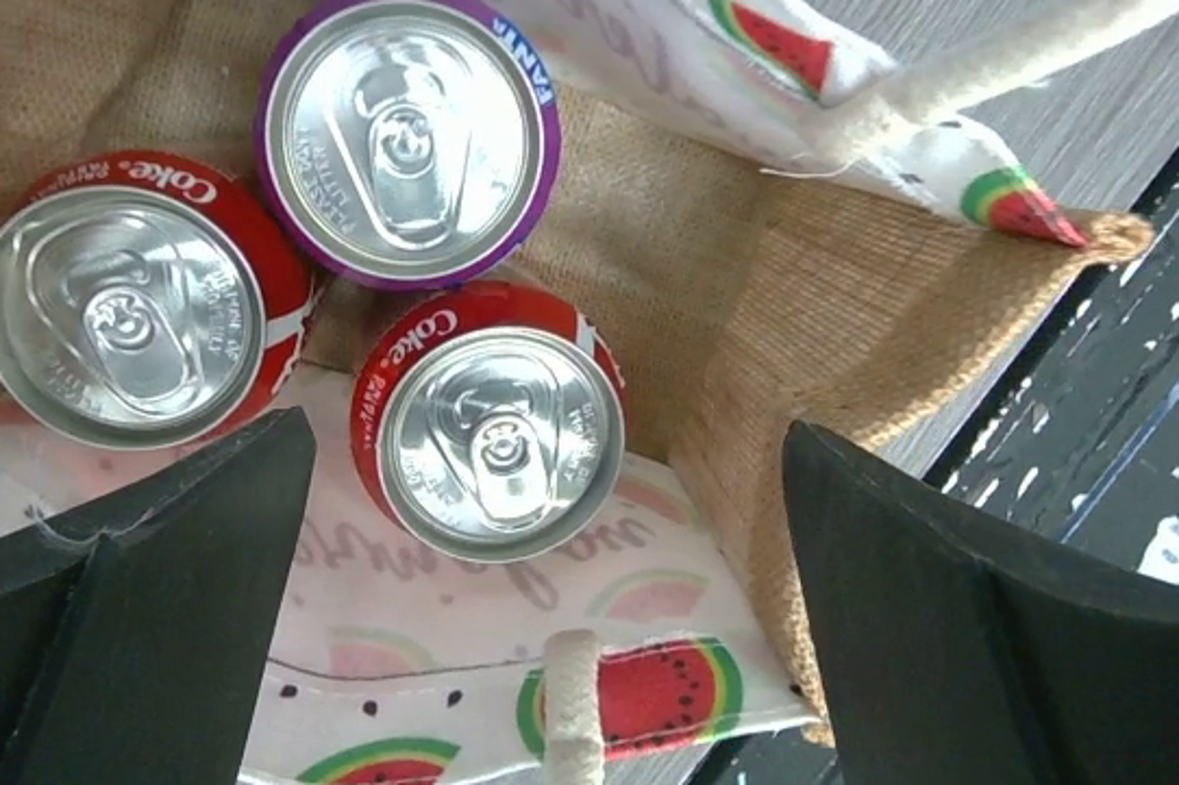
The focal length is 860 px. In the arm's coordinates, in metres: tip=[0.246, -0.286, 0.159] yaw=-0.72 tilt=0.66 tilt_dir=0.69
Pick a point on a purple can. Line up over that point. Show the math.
Purple can: pixel (410, 129)
Where the gripper would land: (526, 378)
Error right in the image: about -0.024 m
Error up in the image: about 0.051 m
Image right, in the arm's axes = (cos(yaw), sin(yaw)) = (cos(-0.72), sin(-0.72)) = (0.752, -0.659)
Image up, in the arm's axes = (-sin(yaw), cos(yaw)) = (0.659, 0.752)
Move = error right * image right + error up * image up = -0.024 * (0.752, -0.659) + 0.051 * (0.659, 0.752) = (0.016, 0.054) m
New position = tip + move = (0.246, -0.286) + (0.016, 0.054) = (0.262, -0.232) m
Distance to move = sqrt(0.016^2 + 0.054^2) = 0.056 m
Already lined up (within 0.02 m)? 0.056 >= 0.02, so no
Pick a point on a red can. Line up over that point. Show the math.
Red can: pixel (149, 298)
Where the gripper would land: (526, 378)
Error right in the image: about -0.074 m
Error up in the image: about 0.019 m
Image right, in the arm's axes = (cos(yaw), sin(yaw)) = (cos(-0.72), sin(-0.72)) = (0.752, -0.659)
Image up, in the arm's axes = (-sin(yaw), cos(yaw)) = (0.659, 0.752)
Move = error right * image right + error up * image up = -0.074 * (0.752, -0.659) + 0.019 * (0.659, 0.752) = (-0.043, 0.063) m
New position = tip + move = (0.246, -0.286) + (-0.043, 0.063) = (0.203, -0.223) m
Distance to move = sqrt((-0.043)^2 + 0.063^2) = 0.076 m
Already lined up (within 0.02 m)? 0.076 >= 0.02, so no
